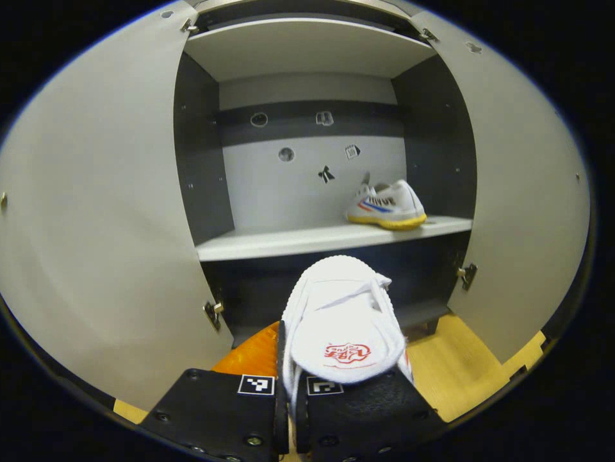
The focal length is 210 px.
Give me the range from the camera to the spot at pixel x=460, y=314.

About 26.3 centimeters

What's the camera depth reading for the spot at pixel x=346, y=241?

About 26.3 centimeters

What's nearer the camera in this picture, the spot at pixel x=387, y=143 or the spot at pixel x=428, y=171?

The spot at pixel x=428, y=171

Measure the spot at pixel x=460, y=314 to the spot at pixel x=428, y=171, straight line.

About 34.0 centimeters

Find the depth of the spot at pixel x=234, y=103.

About 40.1 centimeters

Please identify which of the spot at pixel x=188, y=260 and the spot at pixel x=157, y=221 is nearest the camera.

The spot at pixel x=157, y=221

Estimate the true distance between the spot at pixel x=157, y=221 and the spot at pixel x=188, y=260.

About 8.2 centimeters

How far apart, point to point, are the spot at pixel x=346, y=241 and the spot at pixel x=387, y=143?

About 38.4 centimeters

